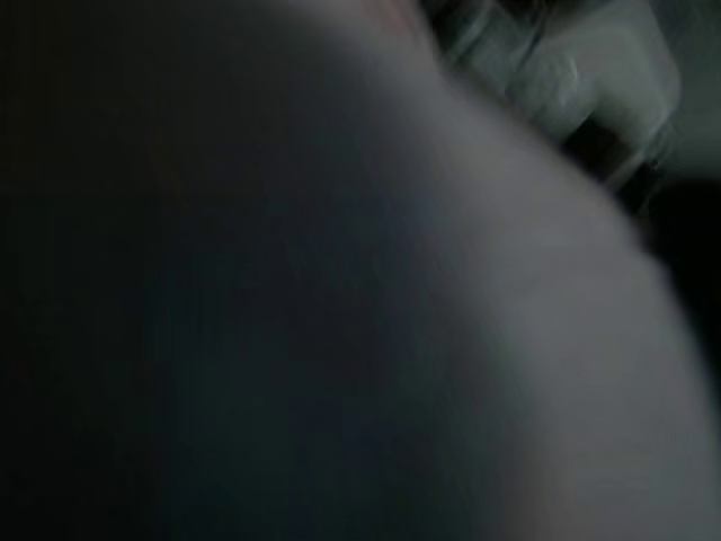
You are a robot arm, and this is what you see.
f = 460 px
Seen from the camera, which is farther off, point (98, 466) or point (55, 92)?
point (98, 466)
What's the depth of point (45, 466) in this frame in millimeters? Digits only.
95
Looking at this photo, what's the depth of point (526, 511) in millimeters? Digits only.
86
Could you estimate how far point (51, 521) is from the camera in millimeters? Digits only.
90
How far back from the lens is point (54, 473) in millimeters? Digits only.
94
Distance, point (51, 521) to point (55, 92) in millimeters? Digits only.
80
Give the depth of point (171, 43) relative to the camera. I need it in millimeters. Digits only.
80
